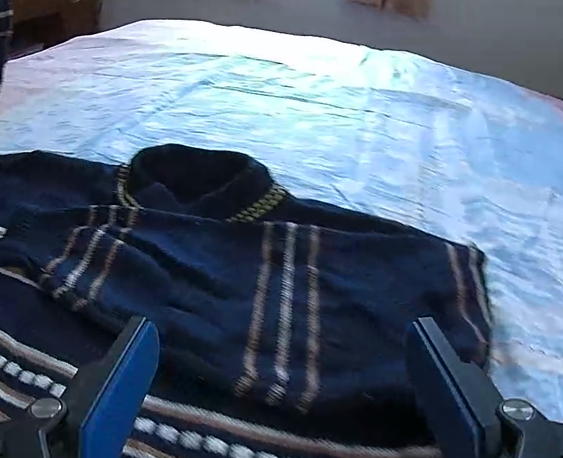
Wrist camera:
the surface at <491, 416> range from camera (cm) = 7
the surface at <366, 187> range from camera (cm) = 43
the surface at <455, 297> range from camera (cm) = 27
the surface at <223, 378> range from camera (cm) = 21
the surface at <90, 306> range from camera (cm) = 24
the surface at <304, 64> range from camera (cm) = 85
